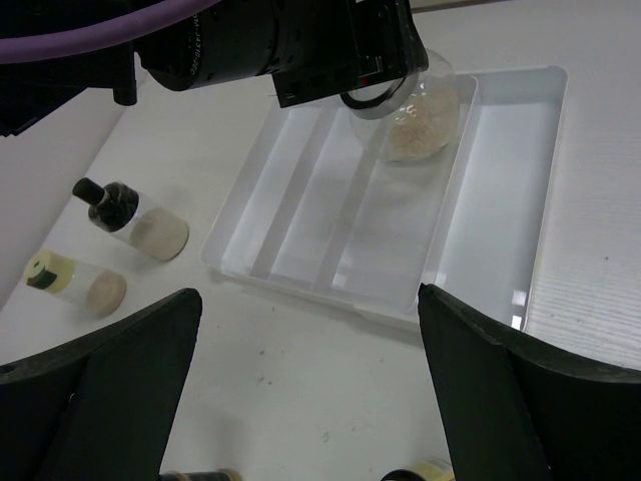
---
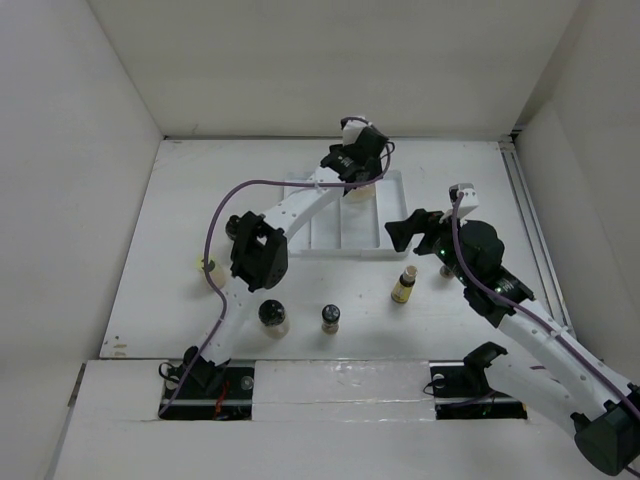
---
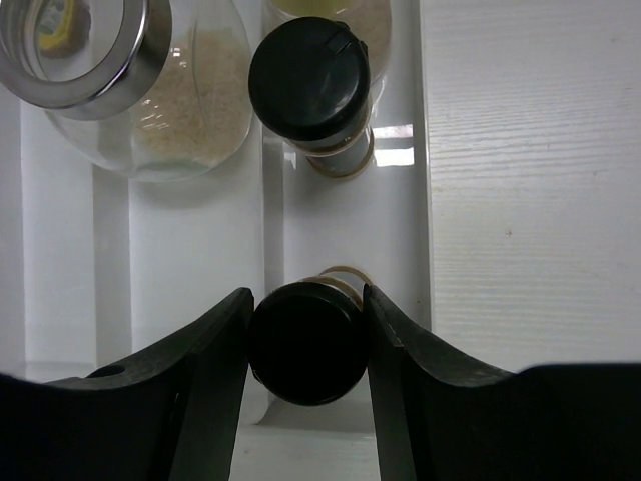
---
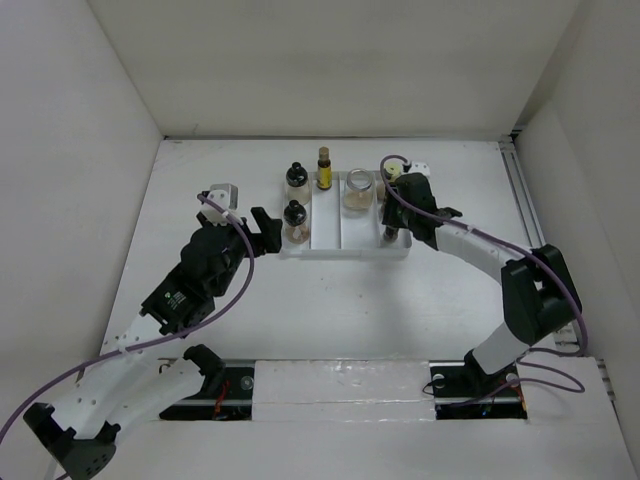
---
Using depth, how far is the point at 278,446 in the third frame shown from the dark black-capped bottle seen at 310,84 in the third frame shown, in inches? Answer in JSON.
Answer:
{"result_in": 8.3}
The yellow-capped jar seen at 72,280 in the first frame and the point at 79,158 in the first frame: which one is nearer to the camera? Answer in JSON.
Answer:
{"result": "yellow-capped jar seen at 72,280 in the first frame"}
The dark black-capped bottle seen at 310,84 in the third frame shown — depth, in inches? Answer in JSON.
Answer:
{"result_in": 5.0}
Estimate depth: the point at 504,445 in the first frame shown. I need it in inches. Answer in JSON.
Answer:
{"result_in": 3.1}
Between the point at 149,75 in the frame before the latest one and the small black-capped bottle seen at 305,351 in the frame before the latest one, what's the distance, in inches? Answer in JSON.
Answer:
{"result_in": 4.5}
